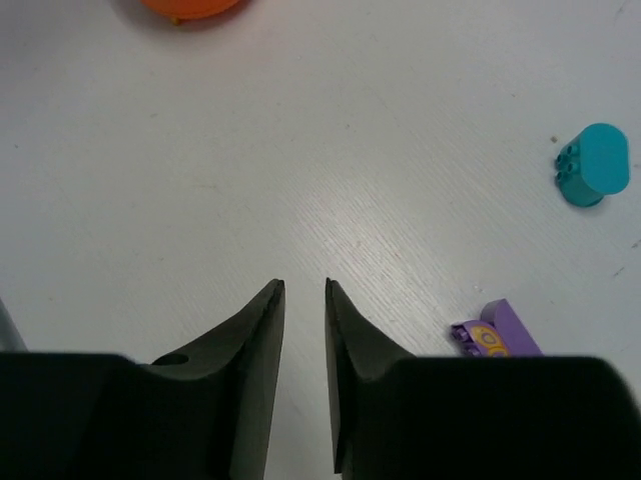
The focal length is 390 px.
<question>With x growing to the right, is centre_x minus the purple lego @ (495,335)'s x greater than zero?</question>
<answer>No</answer>
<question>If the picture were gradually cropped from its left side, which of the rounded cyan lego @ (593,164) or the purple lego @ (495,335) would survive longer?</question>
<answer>The rounded cyan lego</answer>
